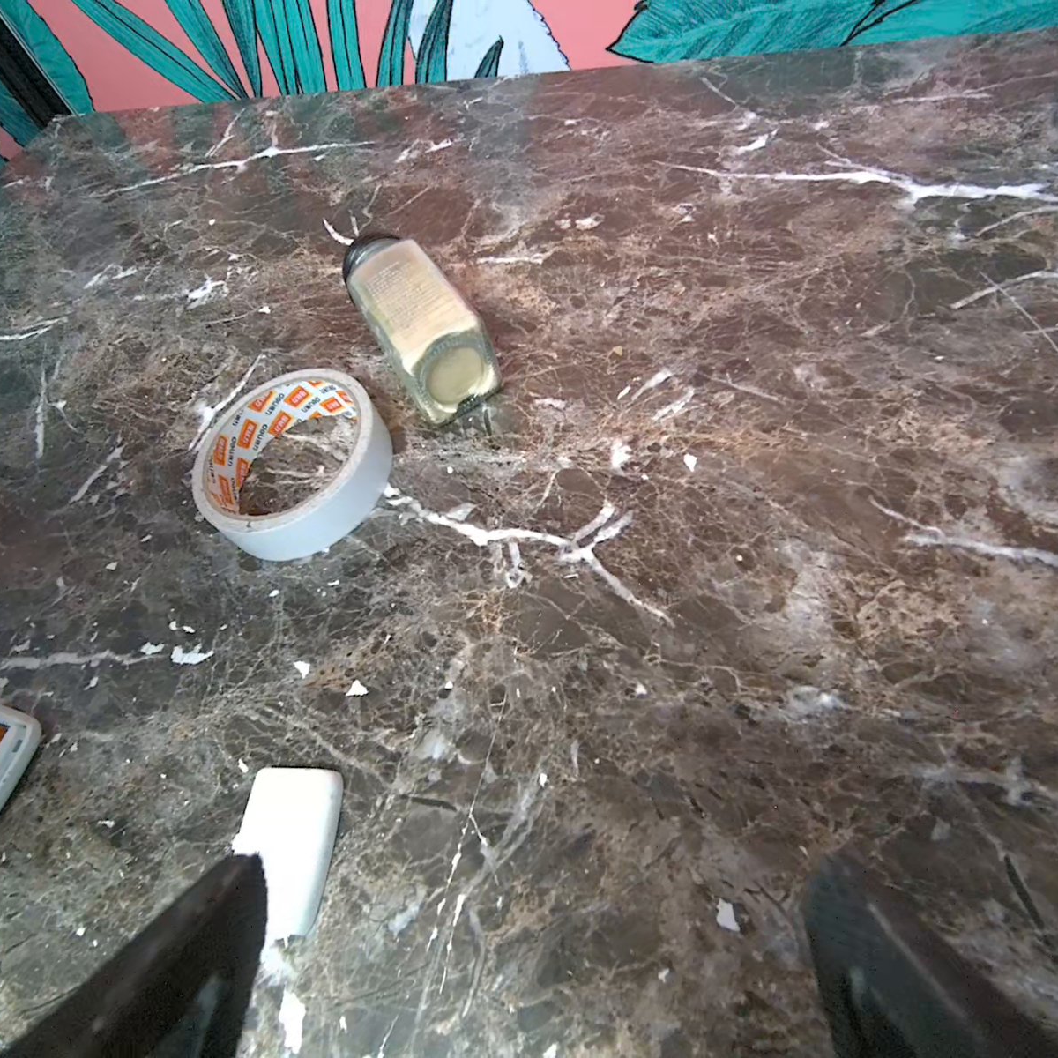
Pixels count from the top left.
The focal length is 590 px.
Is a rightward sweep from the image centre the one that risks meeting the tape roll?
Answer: no
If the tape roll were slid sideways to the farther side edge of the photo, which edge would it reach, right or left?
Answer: right
